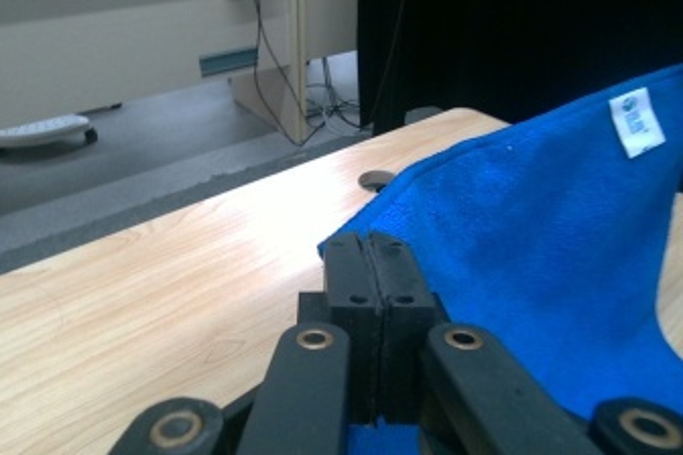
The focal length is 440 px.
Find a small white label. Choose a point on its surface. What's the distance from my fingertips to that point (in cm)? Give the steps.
Where the fingertips would meet: at (355, 272), depth ~ 11.4 cm
Small white label: at (639, 128), depth ~ 23.0 cm
Forward = object depth - fingertip depth = 23.0 - 11.4 = 11.6 cm
Right of the fingertips ~ 15.9 cm
Down from the fingertips ~ -6.8 cm
Straight-line distance = sqrt(forward**2 + right**2 + down**2) = sqrt(11.6**2 + 15.9**2 + (-6.8)**2) = 20.8 cm
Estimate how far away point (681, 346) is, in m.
0.326
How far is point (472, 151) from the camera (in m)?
0.201
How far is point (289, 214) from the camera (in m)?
0.450
